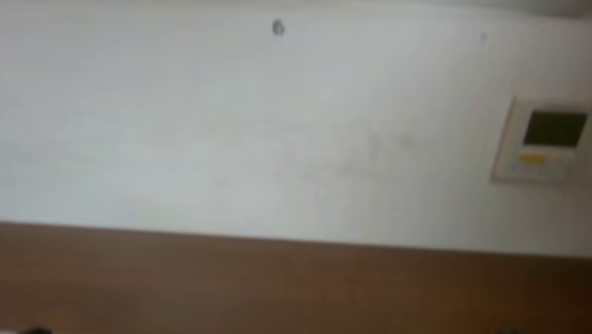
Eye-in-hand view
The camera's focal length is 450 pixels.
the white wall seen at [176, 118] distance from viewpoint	66.6 centimetres.
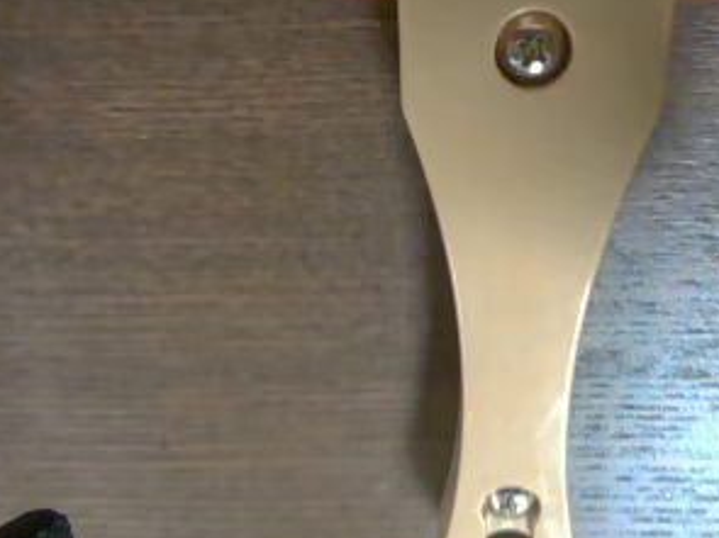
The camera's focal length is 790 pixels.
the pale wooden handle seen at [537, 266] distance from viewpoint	11.1 centimetres.
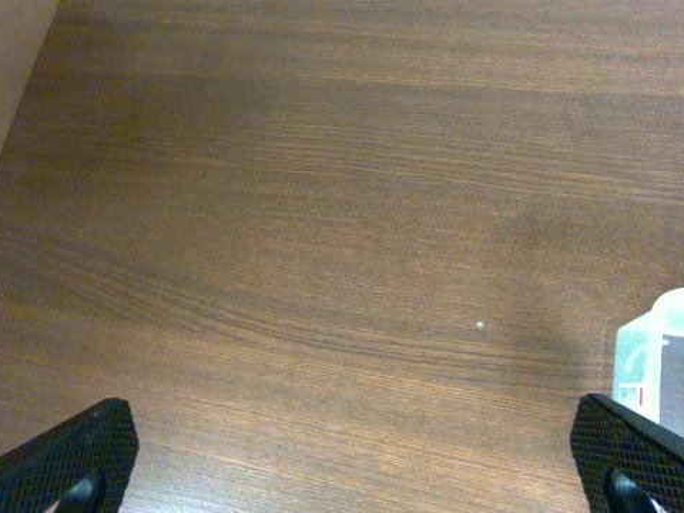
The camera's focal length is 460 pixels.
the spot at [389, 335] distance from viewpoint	40.1 centimetres.
